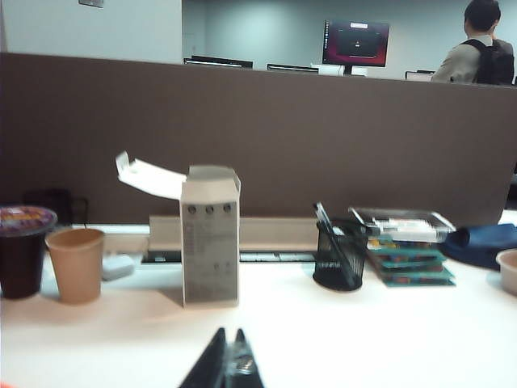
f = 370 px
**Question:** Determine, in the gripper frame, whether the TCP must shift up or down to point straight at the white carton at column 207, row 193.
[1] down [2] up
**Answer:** 1

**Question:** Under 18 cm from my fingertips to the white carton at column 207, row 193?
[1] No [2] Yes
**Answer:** 1

